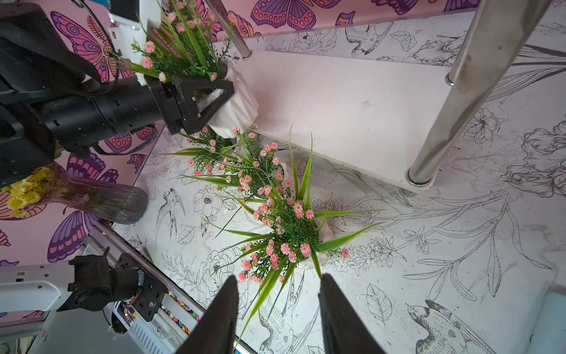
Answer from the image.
Horizontal alignment with the metal leg @ 506,20 requires moving which way, left or right? -> Right
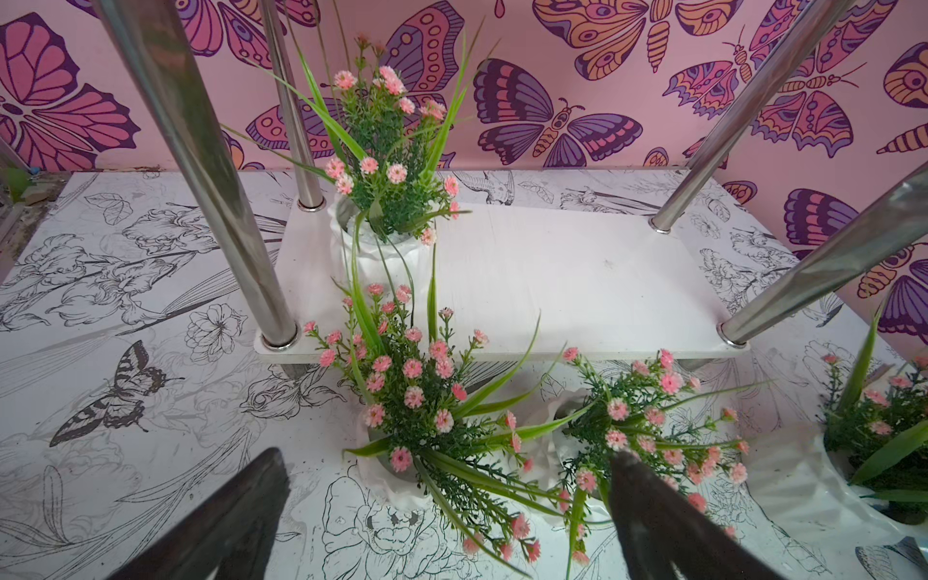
Horizontal alignment with the metal leg @ 143,22 requires moving which way, left or right? -> Left
